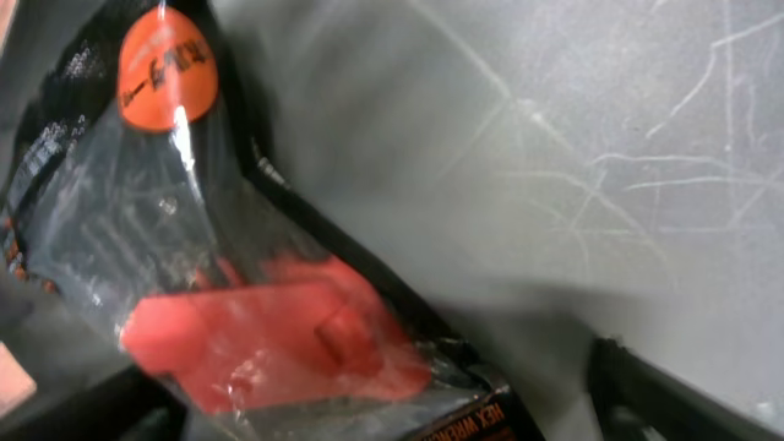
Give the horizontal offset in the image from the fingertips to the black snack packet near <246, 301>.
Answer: About 2.6 centimetres left.
